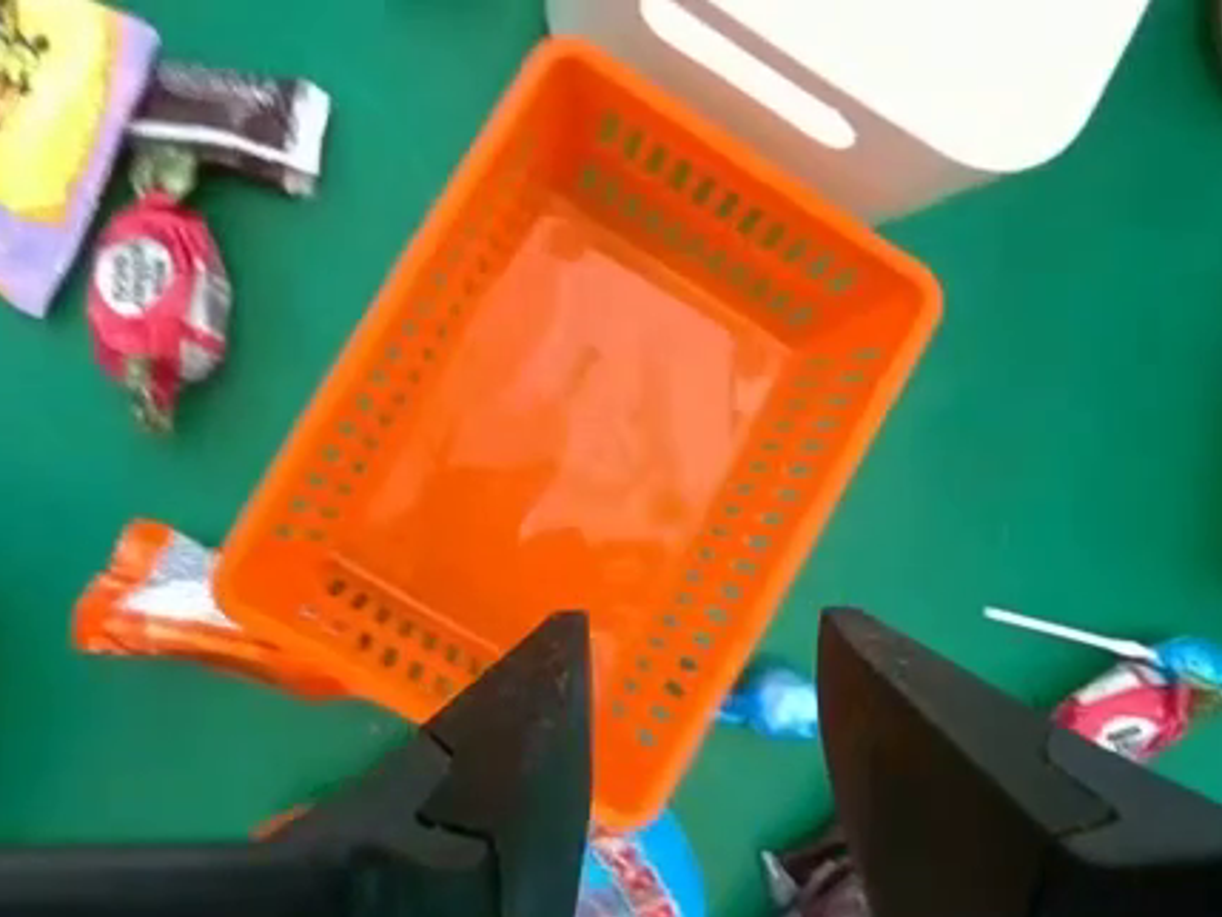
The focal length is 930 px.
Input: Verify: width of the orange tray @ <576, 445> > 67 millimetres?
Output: Yes.
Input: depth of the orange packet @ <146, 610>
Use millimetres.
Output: 229 millimetres.
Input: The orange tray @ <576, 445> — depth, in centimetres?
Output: 26.6 centimetres.
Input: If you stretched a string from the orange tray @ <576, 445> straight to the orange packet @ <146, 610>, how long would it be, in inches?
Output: 4.7 inches.
